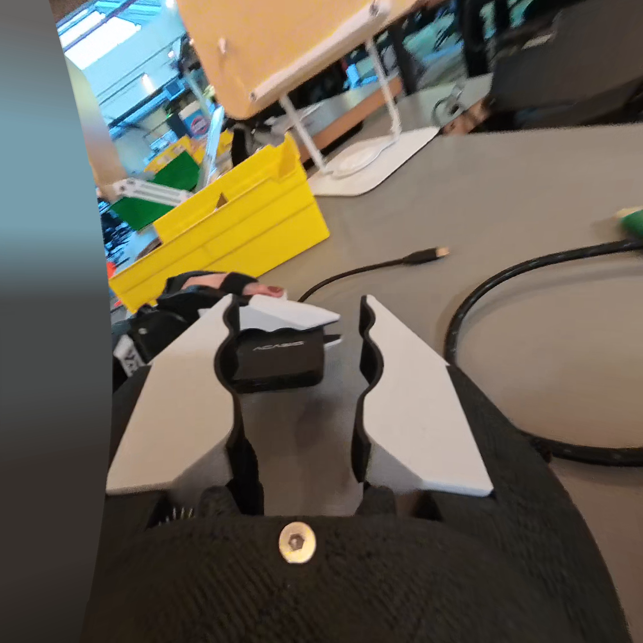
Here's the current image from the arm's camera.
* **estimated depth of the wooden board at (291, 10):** 0.416 metres
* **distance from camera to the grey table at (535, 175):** 0.294 metres
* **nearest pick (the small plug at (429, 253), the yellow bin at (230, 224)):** the small plug
